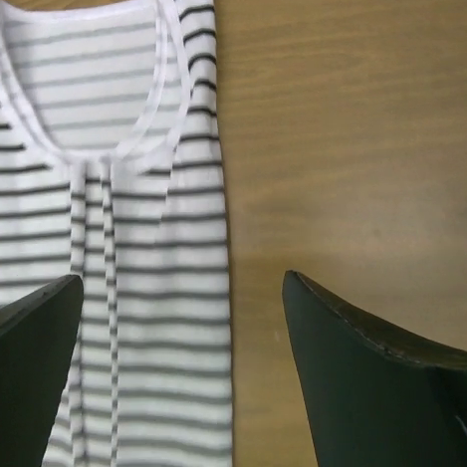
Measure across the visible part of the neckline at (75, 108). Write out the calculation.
Physical size ≈ 11.9 cm
Edge pixels: (75, 9), (75, 165)
Apparent size = 165 − 9 = 156 px
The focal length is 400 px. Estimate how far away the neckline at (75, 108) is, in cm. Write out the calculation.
Distance = focal length × physical size / apparent size = 400 × 11.9 / 156 = 30.5 cm
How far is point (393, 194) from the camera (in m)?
0.246
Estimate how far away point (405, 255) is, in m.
0.244
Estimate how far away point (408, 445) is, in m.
0.065
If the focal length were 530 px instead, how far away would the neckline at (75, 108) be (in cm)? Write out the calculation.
Distance = focal length × physical size / apparent size = 530 × 11.9 / 156 = 40.4 cm
